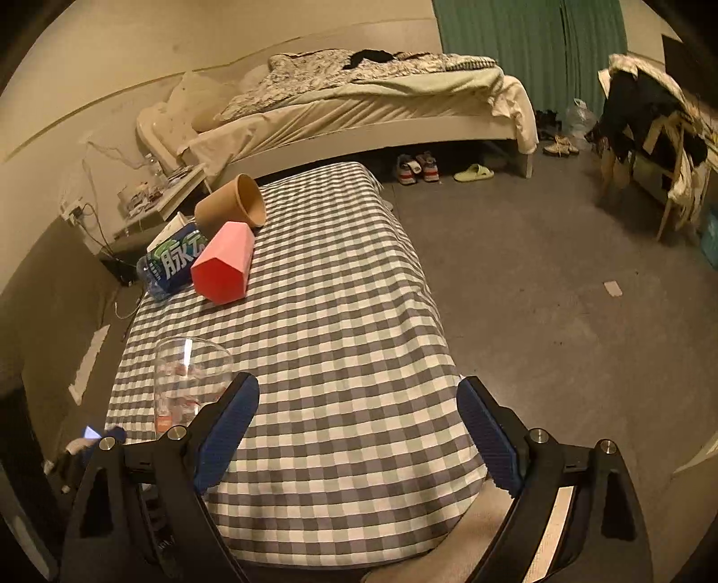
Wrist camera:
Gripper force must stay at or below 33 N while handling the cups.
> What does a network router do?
Forwards data between networks
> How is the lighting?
Dim, warm indoor light
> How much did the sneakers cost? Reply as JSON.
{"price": null, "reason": "can't tell from the photo"}
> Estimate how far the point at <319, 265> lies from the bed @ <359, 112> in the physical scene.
around 118.6 cm
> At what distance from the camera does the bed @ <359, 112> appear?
around 110.6 cm
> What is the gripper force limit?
33 N
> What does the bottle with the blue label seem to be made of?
It seems to be made of clear plastic.
